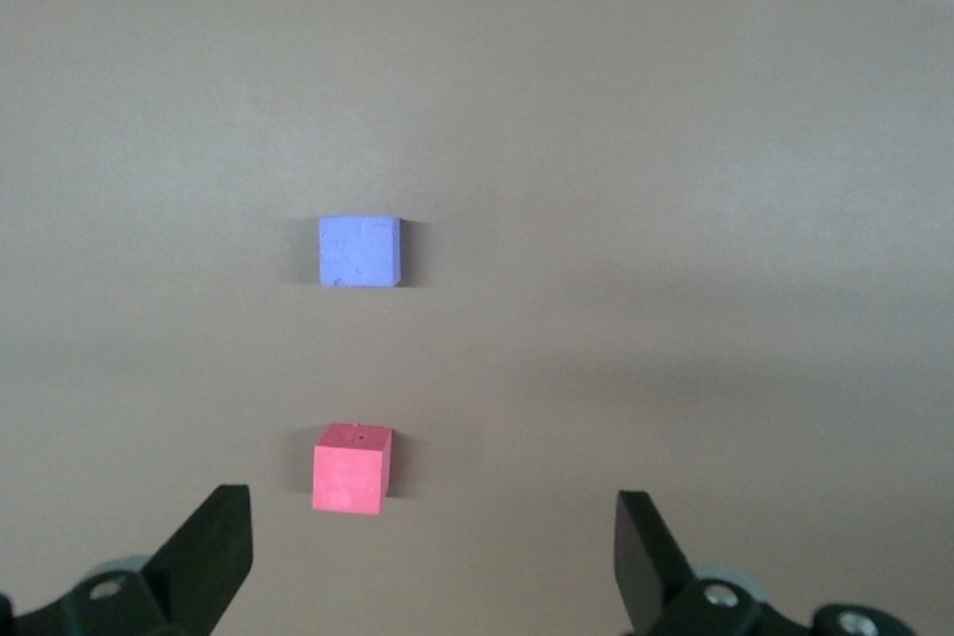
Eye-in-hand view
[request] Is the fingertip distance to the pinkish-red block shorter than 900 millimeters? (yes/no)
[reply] yes
